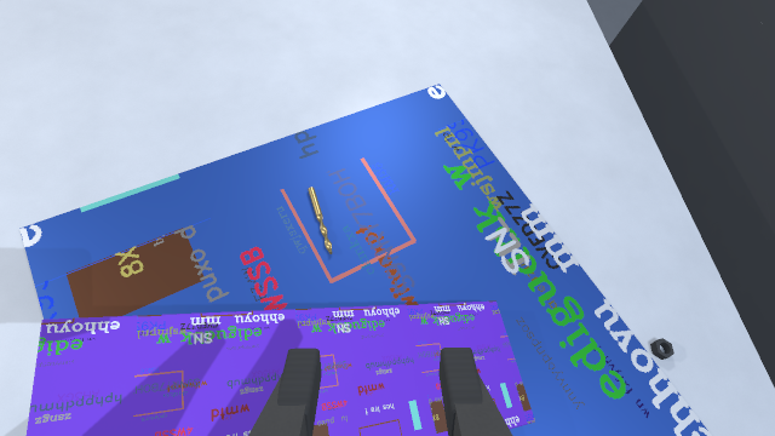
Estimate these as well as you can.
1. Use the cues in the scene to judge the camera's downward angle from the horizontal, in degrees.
About 61 deg.
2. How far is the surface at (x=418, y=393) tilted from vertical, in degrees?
About 67 deg.
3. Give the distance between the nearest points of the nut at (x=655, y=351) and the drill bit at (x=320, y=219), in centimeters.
About 25 cm.
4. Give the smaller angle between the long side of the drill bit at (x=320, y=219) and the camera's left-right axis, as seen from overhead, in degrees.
About 71 deg.
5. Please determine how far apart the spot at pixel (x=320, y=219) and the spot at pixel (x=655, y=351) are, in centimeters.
About 27 cm.
